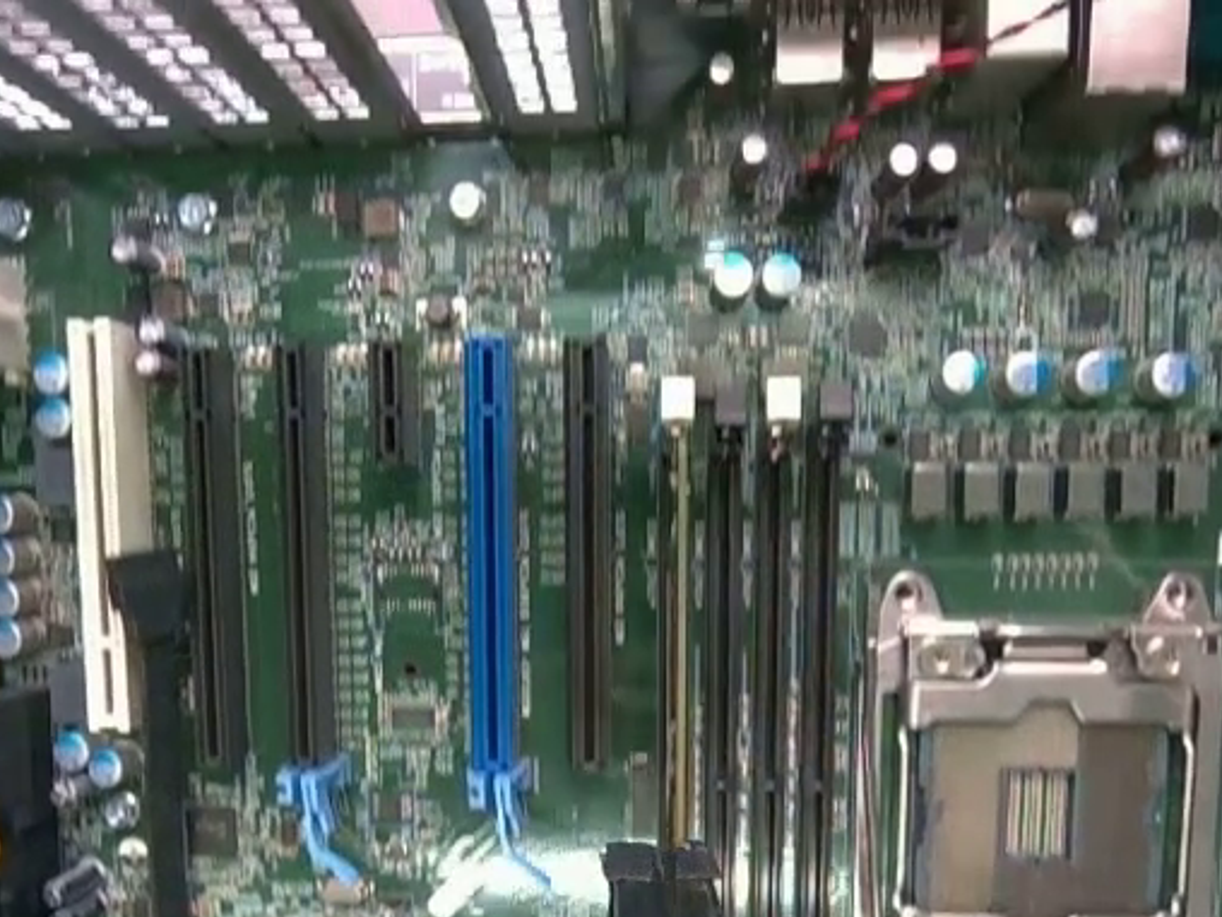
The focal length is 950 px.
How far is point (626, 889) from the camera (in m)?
0.137
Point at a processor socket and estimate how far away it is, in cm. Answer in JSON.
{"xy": [1047, 771], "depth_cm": 20.1}
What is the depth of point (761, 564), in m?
0.201
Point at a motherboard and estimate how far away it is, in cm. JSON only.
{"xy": [681, 487], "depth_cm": 19.7}
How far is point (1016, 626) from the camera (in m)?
0.196
